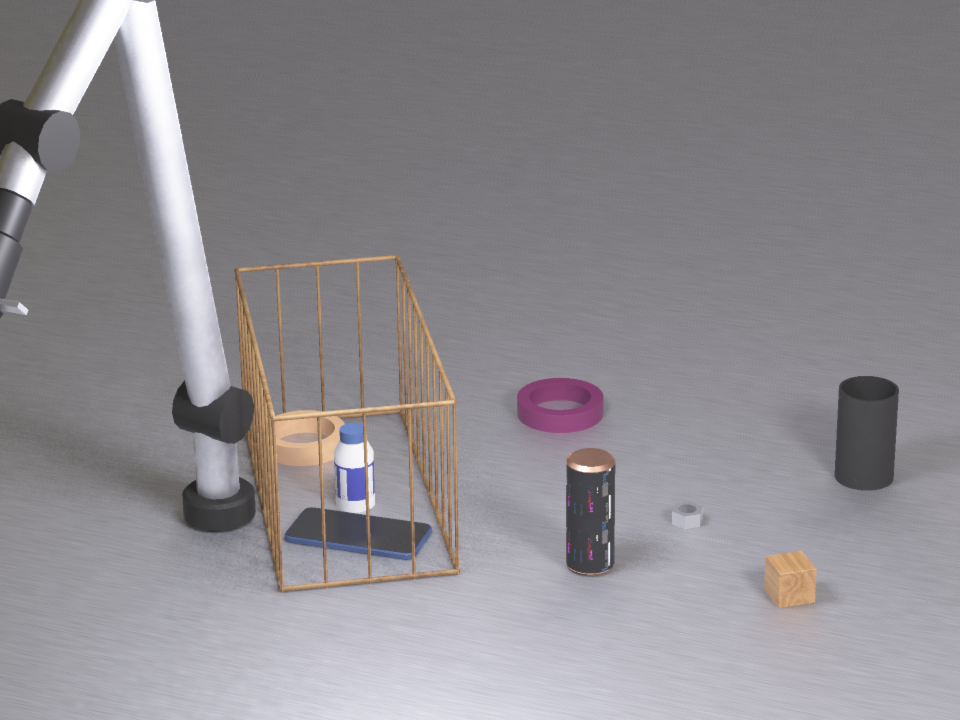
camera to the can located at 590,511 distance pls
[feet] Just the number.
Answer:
9.3
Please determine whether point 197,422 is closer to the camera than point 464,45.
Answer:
Yes
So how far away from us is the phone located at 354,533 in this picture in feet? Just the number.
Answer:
9.6
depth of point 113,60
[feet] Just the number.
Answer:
14.8
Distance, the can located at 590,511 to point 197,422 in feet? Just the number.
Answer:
1.5
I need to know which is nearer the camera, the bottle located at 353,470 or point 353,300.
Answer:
bottle located at 353,470
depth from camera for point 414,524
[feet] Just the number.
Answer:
9.7
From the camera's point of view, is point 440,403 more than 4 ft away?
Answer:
Yes
